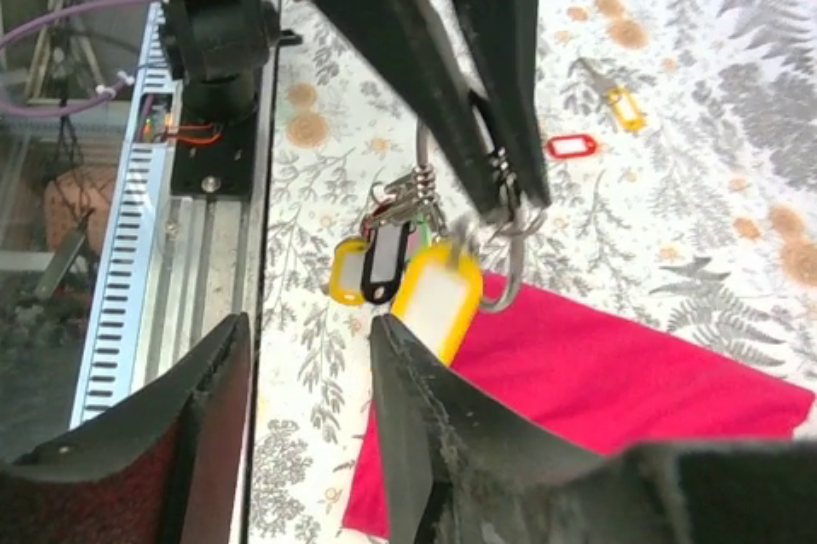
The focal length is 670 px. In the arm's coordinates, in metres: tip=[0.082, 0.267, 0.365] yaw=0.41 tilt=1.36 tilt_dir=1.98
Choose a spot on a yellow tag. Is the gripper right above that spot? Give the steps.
Yellow tag: pixel (435, 304)
Spot straight below the gripper: (301, 511)
Offset right in the picture ≈ 0.035 m
Offset up in the picture ≈ 0.018 m
Picture right, in the arm's axes = (cos(yaw), sin(yaw)) = (cos(0.41), sin(0.41)) = (0.917, 0.399)
Picture up, in the arm's axes = (-sin(yaw), cos(yaw)) = (-0.399, 0.917)
Move = offset right × picture right + offset up × picture up = 0.035 × (0.917, 0.399) + 0.018 × (-0.399, 0.917) = (0.025, 0.030) m
New position = tip + move = (0.082, 0.267) + (0.025, 0.030) = (0.107, 0.297) m
Distance to move = √(0.025² + 0.030²) = 0.039 m
Lined up (within 0.02 m)? 0.039 ≥ 0.02, so no
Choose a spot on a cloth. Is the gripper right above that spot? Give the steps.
Cloth: pixel (606, 381)
Spot straight below the gripper: (301, 511)
Offset right in the picture ≈ 0.228 m
Offset up in the picture ≈ 0.092 m
Picture right, in the arm's axes = (cos(yaw), sin(yaw)) = (cos(0.41), sin(0.41)) = (0.917, 0.399)
Picture up, in the arm's axes = (-sin(yaw), cos(yaw)) = (-0.399, 0.917)
Move = offset right × picture right + offset up × picture up = 0.228 × (0.917, 0.399) + 0.092 × (-0.399, 0.917) = (0.172, 0.175) m
New position = tip + move = (0.082, 0.267) + (0.172, 0.175) = (0.254, 0.442) m
Distance to move = √(0.172² + 0.175²) = 0.245 m
Lined up (within 0.02 m)? 0.245 ≥ 0.02, so no
